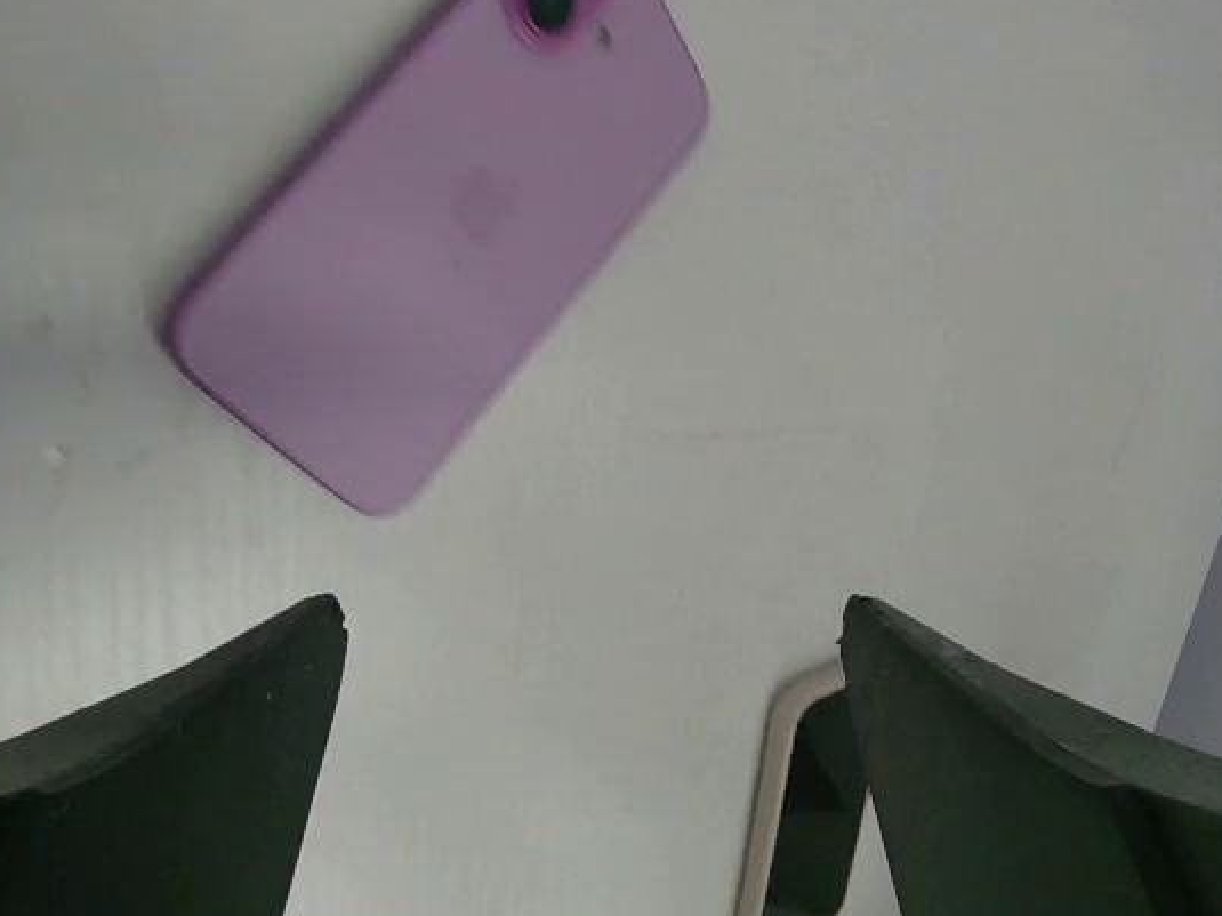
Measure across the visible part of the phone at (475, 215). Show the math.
True span ~ 7.1 cm
Edges: (345, 111), (574, 294)
Span in pixels = sqrt((574 - 345)**2 + (294 - 111)**2) = 293 px
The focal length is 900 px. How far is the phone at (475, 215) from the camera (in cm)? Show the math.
Distance = focal length * true span / span in pixels = 900 * 7.1 / 293 = 21.8 cm
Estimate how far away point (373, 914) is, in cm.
26.3
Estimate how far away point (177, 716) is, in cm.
9.3
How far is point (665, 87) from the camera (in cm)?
23.1
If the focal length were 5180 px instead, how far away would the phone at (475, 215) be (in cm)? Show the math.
Distance = focal length * true span / span in pixels = 5180 * 7.1 / 293 = 125.5 cm
